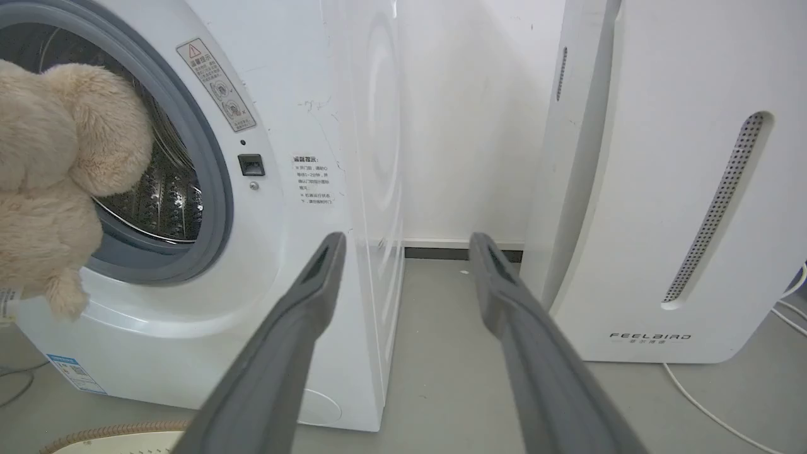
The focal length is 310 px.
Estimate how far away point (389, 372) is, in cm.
63.6
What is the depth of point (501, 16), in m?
0.64
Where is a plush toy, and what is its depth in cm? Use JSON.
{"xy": [74, 115], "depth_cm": 25.3}
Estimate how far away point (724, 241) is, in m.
0.43
